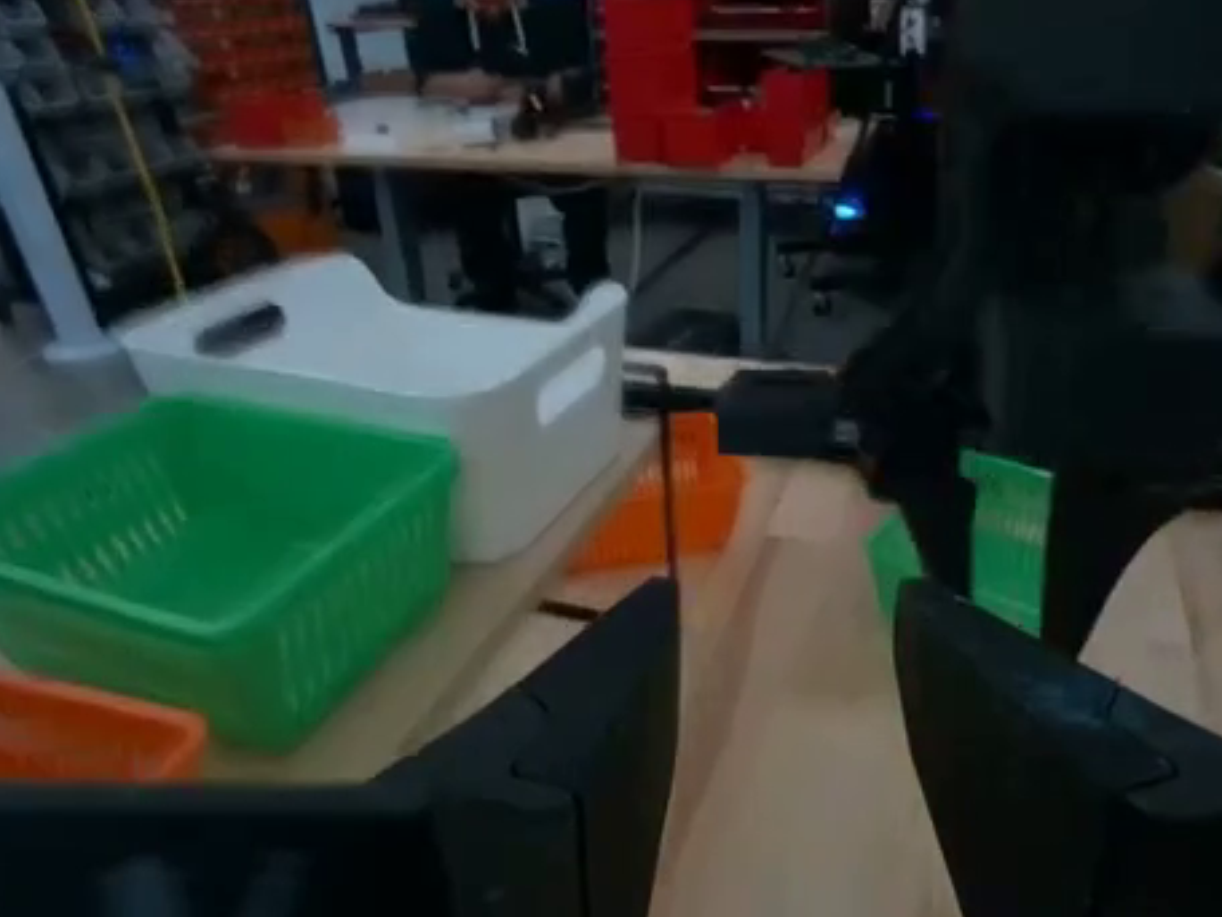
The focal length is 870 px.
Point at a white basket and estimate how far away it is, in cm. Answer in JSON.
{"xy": [494, 382], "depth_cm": 31.9}
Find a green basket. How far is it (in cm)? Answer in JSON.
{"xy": [196, 564], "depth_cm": 35.3}
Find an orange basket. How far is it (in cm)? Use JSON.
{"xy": [49, 717], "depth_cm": 24.1}
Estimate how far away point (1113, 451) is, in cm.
19.3
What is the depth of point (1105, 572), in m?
0.245
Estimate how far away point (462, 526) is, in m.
0.346
